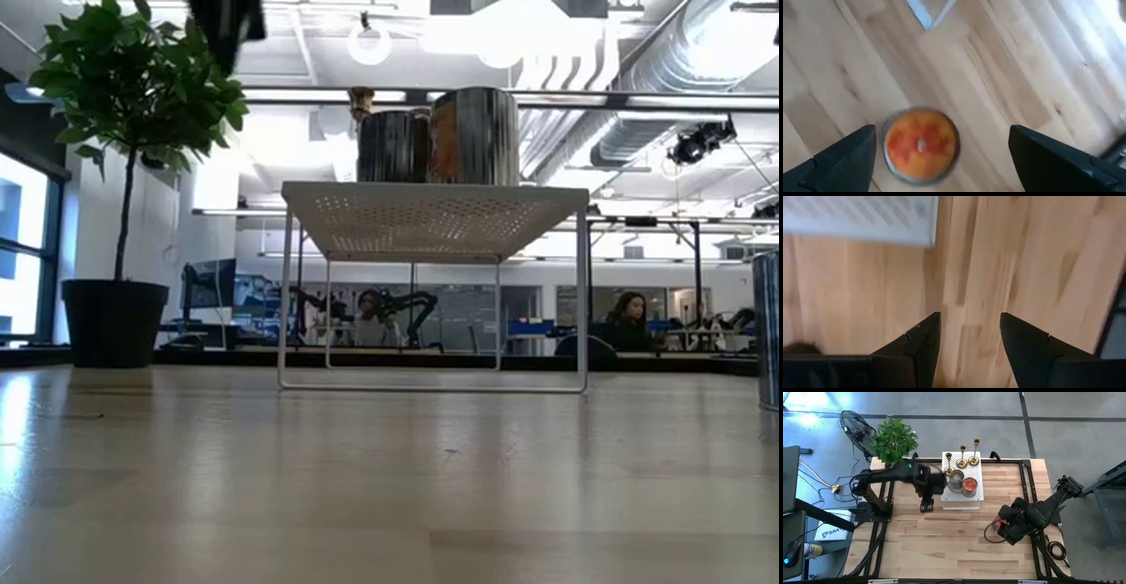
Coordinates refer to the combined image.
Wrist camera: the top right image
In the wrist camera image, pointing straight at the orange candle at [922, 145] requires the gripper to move down.
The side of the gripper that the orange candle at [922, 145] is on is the left.
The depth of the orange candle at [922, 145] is 256 mm.
